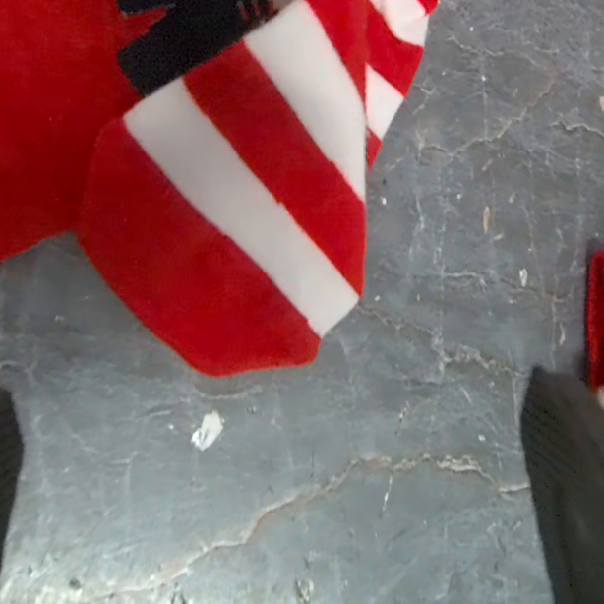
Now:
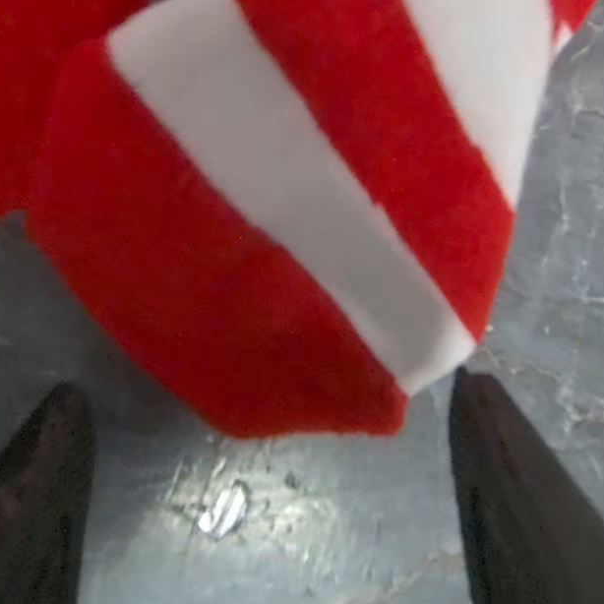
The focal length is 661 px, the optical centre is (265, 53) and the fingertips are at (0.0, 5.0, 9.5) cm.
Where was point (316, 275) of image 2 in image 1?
[250, 253]
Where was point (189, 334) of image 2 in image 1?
[175, 301]
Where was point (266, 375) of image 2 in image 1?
[225, 327]
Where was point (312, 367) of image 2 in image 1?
[254, 319]
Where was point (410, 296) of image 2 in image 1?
[310, 265]
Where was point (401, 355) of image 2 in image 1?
[310, 307]
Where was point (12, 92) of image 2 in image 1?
[64, 159]
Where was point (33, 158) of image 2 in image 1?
[81, 193]
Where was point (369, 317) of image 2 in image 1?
[286, 281]
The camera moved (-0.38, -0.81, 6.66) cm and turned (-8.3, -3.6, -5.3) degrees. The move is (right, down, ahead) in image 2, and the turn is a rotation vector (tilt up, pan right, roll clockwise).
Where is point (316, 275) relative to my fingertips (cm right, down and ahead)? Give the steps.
In image 1: (250, 253)
Lens distortion: small
With the camera's turn undone = (250, 253) rotated by (8.3, 3.6, 5.3) degrees = (278, 152)
Shift in y = 152 - 275 = -123 px
Pixels from centre = 152 - 53 = 99 px
Depth = (focal length · move down - pixels from centre · move ahead) / shift = (661 · (-0.81) - 99 · 6.66) / (-123) = (-535.41 - 659.34) / (-123) = -1194.75 / (-123) = 9.7 cm
Right of the camera ≈ 0.8 cm
Down from the camera ≈ 3.0 cm
Offset = (right, down, depth) - fingertips = (0.8, 3.0, 9.7) - (0.0, 5.0, 9.5) = (0.8, -2.0, 0.2) cm
Is that point where the fingertips would close? maybe
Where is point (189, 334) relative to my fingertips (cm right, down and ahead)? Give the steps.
In image 1: (175, 301)
Lens distortion: small
With the camera's turn undone = (175, 301) rotated by (8.3, 3.6, 5.3) degrees = (203, 189)
Shift in y = 189 - 334 = -145 px
Pixels from centre = 189 - 53 = 136 px
Depth = (focal length · move down - pixels from centre · move ahead) / shift = (661 · (-0.81) - 136 · 6.66) / (-145) = (-535.41 - 905.76) / (-145) = -1441.17 / (-145) = 9.9 cm
Right of the camera ≈ -1.1 cm
Down from the camera ≈ 4.0 cm
Offset = (right, down, depth) - fingertips = (-1.1, 4.0, 9.9) - (0.0, 5.0, 9.5) = (-1.1, -1.0, 0.4) cm
Is that point where the fingertips would close? maybe
